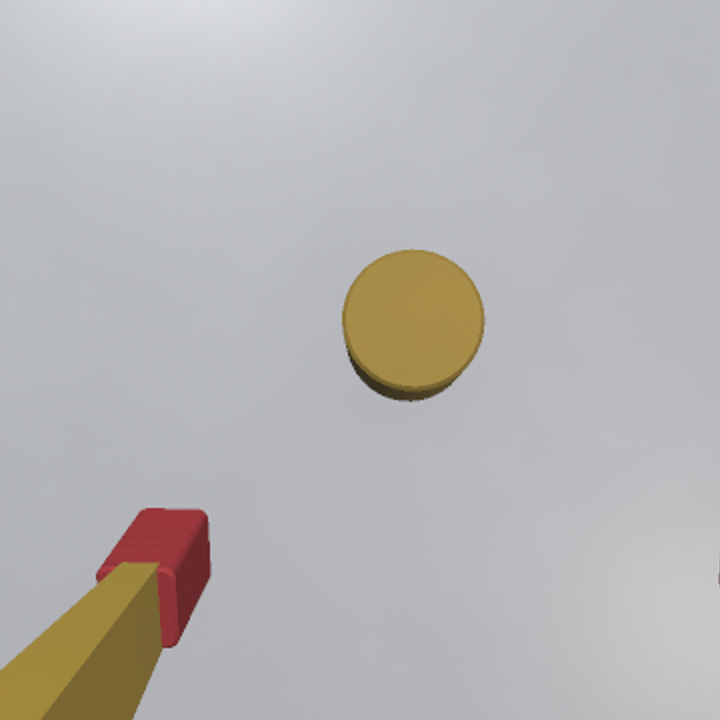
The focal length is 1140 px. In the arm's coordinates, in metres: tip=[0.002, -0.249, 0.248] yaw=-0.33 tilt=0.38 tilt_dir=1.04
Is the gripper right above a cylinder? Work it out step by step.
Cylinder: pixel (413, 325)
Going straight down, the gripper lands at: (412, 503)
Offset right in the picture ~ -0.003 m
Offset up in the picture ~ 0.055 m
Picture right, in the arm's axes = (cos(yaw), sin(yaw)) = (cos(-0.33), sin(-0.33)) = (0.946, -0.324)
Picture up, in the arm's axes = (-sin(yaw), cos(yaw)) = (0.324, 0.946)
Move = offset right * picture right + offset up * picture up = -0.003 * (0.946, -0.324) + 0.055 * (0.324, 0.946) = (0.015, 0.053) m
Goal = tip + move = (0.002, -0.249) + (0.015, 0.053) = (0.017, -0.196) m
Length of the move = sqrt(0.015**2 + 0.053**2) = 0.055 m
Lined up (within 0.02 m)? 0.055 >= 0.02, so no
